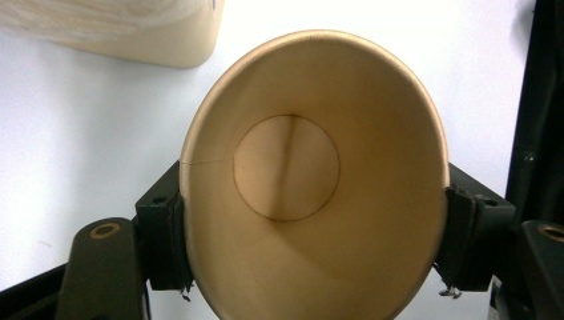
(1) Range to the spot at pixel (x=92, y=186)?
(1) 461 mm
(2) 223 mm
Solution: 2
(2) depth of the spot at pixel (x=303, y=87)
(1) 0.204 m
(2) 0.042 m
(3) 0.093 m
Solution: 3
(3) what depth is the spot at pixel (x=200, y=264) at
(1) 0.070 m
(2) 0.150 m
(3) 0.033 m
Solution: 1
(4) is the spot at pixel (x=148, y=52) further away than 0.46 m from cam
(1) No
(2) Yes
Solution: 1
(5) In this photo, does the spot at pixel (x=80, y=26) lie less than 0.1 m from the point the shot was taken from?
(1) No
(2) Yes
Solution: 1
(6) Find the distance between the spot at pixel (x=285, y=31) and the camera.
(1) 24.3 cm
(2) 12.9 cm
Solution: 1
